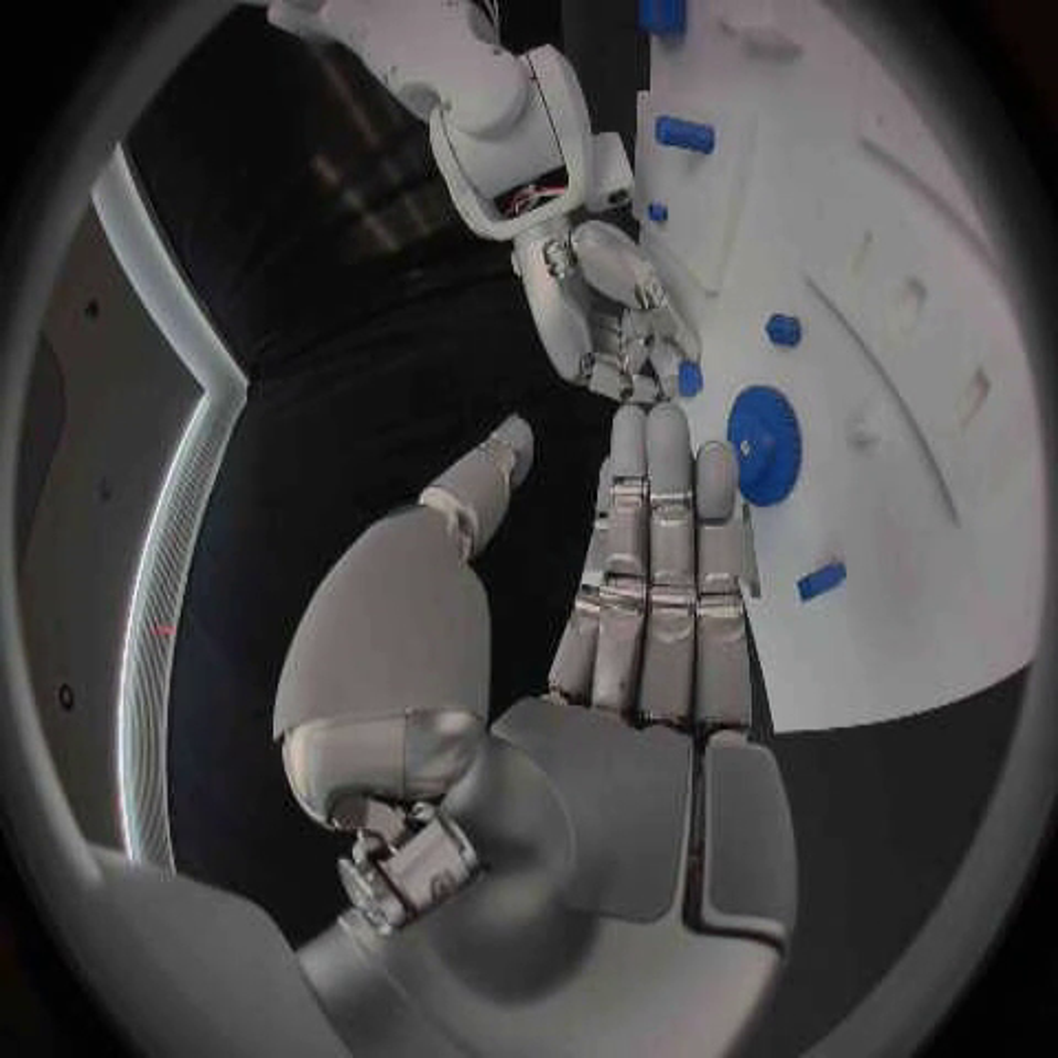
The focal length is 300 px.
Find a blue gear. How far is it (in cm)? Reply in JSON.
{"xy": [761, 424], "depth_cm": 13.9}
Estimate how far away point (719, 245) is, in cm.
13.8
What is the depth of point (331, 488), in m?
0.866
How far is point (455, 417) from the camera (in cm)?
92.8
